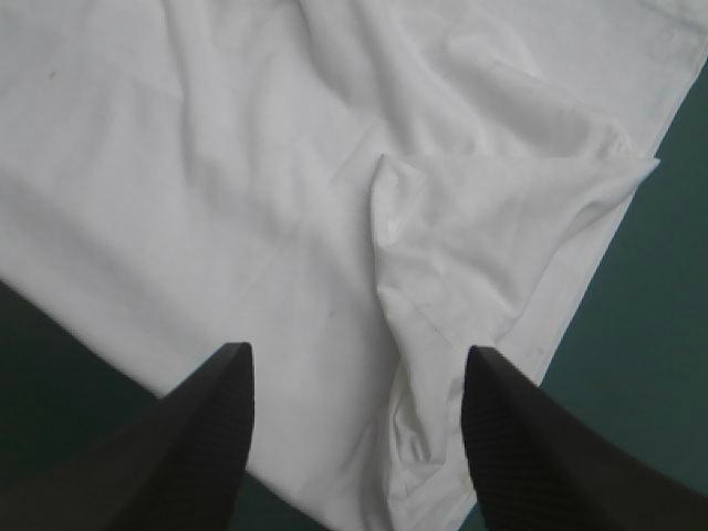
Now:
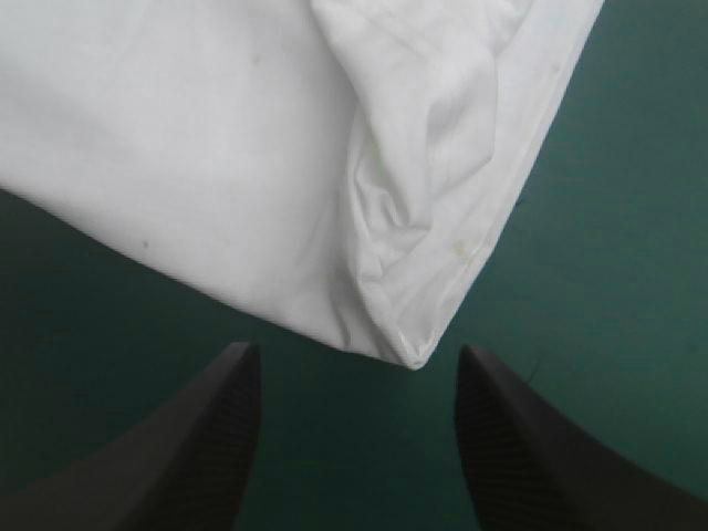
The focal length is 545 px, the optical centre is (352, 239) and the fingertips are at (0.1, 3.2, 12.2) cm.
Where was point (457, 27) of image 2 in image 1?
[473, 322]
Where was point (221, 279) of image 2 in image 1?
[282, 476]
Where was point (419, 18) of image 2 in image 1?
[448, 312]
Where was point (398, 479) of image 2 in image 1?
out of view
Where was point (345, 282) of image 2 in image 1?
[376, 497]
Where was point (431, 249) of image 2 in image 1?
[443, 477]
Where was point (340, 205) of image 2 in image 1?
[378, 432]
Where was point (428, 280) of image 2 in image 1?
[438, 502]
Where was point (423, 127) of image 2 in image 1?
[445, 394]
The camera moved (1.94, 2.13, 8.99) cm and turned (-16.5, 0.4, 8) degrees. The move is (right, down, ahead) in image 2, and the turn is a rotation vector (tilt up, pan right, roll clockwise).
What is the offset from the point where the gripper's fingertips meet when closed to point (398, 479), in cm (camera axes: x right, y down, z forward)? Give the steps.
In image 1: out of view, so can't triangulate
Estimated depth ≈ 21.8 cm
Right of the camera = (x − centre x) × depth / focal length = (398 − 352) × 21.8 / 545 = 1.8 cm
Down from the camera = (y − centre y) × depth / focal length = (479 − 239) × 21.8 / 545 = 9.6 cm
From the fingertips = (right, down, depth) − fingertips = (1.8, 9.6, 21.8) − (0.1, 3.2, 12.2) = (1.7, 6.4, 9.6) cm
Between the fingers? no
